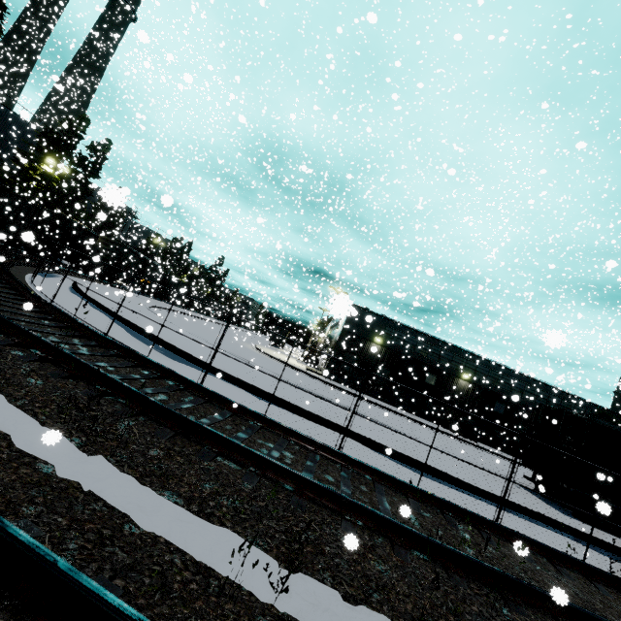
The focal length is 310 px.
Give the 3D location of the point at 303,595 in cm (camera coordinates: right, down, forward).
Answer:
(-6, 253, 276)

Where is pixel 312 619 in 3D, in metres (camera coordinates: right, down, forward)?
(0.02, 2.53, 2.55)

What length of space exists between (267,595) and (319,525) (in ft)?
4.16

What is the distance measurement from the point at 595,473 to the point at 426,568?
11939 mm

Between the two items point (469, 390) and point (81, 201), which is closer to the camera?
point (469, 390)

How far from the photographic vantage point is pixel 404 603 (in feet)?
10.2

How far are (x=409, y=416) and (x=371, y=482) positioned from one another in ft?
72.3

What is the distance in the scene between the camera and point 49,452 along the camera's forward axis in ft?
10.6

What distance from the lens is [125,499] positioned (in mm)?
3010

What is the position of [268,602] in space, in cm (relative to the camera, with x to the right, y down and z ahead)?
(-34, 237, 253)

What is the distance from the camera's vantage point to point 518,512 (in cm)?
959

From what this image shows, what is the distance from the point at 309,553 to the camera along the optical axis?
327cm

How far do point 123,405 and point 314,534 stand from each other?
11.2 ft

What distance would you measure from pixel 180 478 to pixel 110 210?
5879 centimetres

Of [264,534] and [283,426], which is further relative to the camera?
[283,426]

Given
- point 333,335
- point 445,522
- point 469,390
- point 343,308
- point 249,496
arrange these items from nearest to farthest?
point 343,308 → point 249,496 → point 445,522 → point 469,390 → point 333,335

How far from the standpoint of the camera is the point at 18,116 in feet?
111

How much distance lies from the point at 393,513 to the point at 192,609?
3.80 meters

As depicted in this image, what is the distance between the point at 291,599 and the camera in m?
2.66

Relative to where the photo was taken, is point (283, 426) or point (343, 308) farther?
point (283, 426)

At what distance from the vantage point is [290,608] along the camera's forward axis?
256 cm

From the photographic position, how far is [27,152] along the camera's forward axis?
3253 centimetres

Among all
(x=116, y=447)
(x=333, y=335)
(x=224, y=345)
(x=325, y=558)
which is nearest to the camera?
(x=325, y=558)
